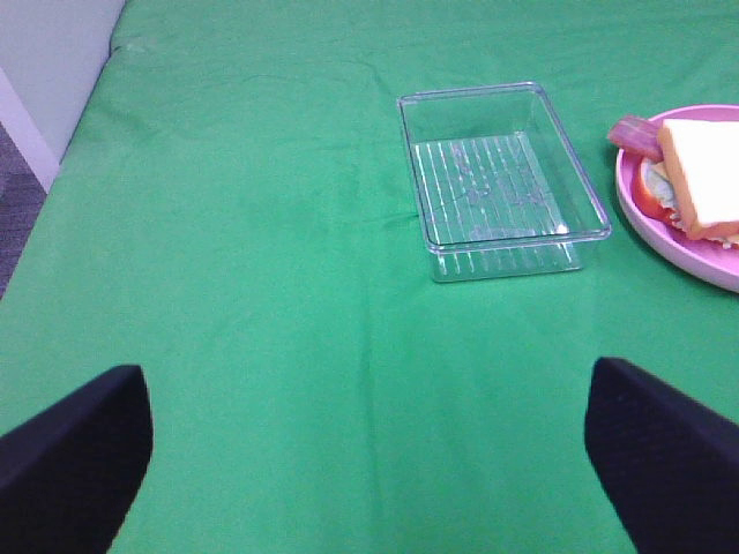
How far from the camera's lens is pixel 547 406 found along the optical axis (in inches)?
14.75

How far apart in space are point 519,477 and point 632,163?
29.6 centimetres

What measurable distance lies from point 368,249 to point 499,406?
0.162 metres

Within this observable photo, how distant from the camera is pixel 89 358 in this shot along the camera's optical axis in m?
0.411

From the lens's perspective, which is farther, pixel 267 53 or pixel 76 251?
pixel 267 53

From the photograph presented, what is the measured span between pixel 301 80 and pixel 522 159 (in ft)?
0.854

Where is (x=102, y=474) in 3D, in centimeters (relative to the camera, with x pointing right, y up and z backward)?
(-4.6, -3.9, -10.0)

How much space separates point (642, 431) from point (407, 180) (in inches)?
16.94

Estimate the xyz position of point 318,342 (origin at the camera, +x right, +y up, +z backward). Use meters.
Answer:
(-0.036, -0.065, -0.412)

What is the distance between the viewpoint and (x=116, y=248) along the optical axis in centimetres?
47.8

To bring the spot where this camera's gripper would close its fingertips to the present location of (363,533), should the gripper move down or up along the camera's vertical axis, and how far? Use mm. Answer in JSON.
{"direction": "down", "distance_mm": 130}

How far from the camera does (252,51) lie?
2.211 ft

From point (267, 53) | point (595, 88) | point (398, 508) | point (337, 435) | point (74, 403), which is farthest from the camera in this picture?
point (267, 53)

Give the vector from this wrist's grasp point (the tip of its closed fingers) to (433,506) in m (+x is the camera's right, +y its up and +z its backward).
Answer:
(0.039, -0.118, -0.217)

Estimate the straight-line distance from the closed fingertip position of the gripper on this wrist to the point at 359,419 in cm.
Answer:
26.5

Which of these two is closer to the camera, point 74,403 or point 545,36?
point 74,403

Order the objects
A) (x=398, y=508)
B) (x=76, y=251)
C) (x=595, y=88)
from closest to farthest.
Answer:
1. (x=398, y=508)
2. (x=76, y=251)
3. (x=595, y=88)

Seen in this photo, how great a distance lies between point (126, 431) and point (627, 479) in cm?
9.4

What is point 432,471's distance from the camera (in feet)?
1.150

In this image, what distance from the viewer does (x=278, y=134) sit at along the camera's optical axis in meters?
0.570

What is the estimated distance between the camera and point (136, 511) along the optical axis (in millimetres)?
341

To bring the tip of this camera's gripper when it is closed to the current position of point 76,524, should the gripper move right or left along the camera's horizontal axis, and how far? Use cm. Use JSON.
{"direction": "left", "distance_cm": 4.7}

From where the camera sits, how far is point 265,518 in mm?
336

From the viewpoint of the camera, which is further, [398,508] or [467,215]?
[467,215]

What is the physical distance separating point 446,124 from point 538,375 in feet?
0.859

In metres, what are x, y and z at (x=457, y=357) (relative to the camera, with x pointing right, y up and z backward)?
(0.063, -0.074, -0.400)

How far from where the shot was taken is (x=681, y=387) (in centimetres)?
38.0
